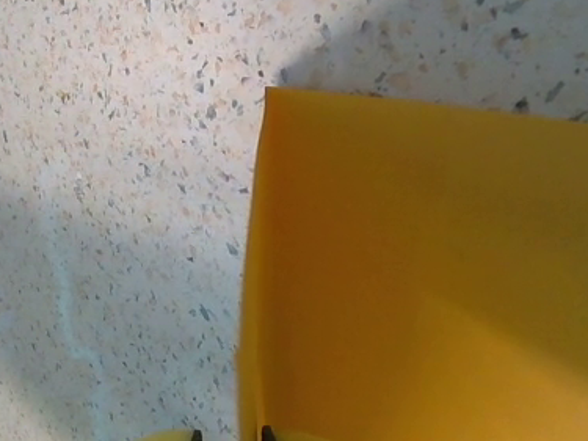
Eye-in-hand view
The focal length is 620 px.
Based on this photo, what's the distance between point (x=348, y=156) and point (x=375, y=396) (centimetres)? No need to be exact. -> ~5 cm
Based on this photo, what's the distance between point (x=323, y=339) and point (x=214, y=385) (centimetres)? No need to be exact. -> ~6 cm
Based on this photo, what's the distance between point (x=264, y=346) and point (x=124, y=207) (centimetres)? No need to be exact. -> ~7 cm
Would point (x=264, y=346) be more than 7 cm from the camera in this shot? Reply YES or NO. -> YES
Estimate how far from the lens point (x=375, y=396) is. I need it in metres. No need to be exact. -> ~0.13 m
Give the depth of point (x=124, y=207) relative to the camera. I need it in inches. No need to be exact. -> ~8 in
